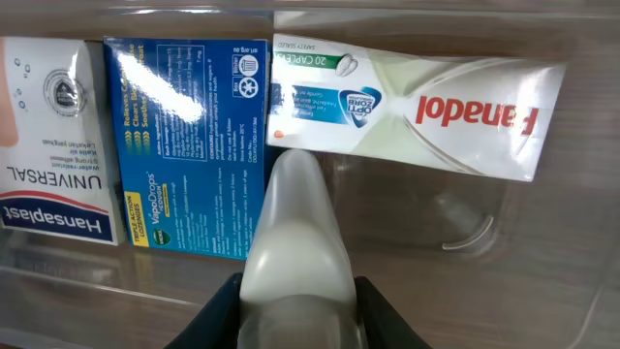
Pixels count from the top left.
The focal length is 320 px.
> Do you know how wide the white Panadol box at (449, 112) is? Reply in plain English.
I'd put it at 0.044m.
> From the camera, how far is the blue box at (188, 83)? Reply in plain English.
Looks like 0.144m.
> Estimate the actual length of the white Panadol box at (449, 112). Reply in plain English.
Estimated 0.116m.
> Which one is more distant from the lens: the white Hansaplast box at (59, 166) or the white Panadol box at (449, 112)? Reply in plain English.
I think the white Hansaplast box.
